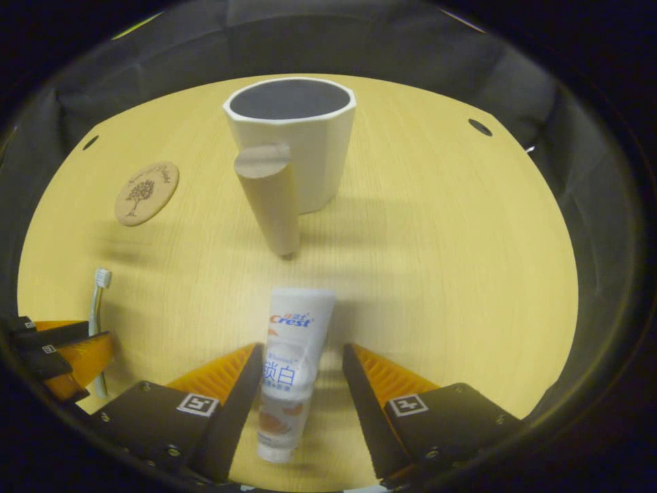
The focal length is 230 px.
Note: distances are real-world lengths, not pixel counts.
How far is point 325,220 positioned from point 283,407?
0.515 feet

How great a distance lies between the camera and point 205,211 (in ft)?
0.564

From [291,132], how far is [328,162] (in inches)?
1.58

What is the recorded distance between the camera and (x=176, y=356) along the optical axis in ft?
0.401

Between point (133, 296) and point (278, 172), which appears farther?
point (133, 296)

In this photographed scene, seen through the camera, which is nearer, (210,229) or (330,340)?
(330,340)

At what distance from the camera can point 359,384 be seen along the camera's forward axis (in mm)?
97

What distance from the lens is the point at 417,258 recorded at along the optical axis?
0.171 meters

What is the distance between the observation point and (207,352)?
0.128 metres

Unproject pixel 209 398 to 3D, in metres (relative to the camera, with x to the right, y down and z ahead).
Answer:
(-0.047, 0.071, 0.058)

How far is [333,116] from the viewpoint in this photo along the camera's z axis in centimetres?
9.2

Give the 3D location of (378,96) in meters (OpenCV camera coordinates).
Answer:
(0.093, -0.285, 0.278)

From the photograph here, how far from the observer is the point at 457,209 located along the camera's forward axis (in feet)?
0.640

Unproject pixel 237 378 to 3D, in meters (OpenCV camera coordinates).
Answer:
(-0.044, 0.077, 0.086)

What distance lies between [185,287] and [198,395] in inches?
4.40

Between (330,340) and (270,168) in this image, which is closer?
(270,168)

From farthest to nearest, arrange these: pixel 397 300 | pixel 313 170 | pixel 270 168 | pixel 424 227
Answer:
pixel 424 227, pixel 397 300, pixel 313 170, pixel 270 168

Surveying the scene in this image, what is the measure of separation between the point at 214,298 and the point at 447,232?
0.689ft

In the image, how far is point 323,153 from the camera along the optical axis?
0.384 feet

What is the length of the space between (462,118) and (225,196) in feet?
1.423

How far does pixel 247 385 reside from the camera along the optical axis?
90mm

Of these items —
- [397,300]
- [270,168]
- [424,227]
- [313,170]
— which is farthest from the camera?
[424,227]
